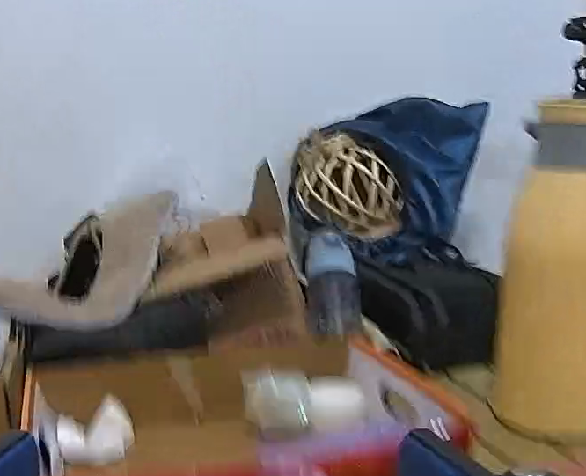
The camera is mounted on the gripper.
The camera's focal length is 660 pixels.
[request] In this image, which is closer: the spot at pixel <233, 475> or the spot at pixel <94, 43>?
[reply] The spot at pixel <233, 475> is closer.
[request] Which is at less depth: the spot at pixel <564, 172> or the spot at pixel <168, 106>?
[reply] The spot at pixel <564, 172>, by the look of it.
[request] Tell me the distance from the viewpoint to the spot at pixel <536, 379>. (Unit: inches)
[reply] Roughly 22.8 inches.
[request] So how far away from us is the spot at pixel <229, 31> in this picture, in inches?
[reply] 46.7 inches, roughly.
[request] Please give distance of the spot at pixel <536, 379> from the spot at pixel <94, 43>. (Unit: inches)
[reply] Straight line: 36.1 inches.
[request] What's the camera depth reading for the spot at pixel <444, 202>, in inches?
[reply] Estimated at 45.0 inches.
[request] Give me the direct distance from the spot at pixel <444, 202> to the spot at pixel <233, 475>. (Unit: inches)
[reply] Estimated: 32.7 inches.
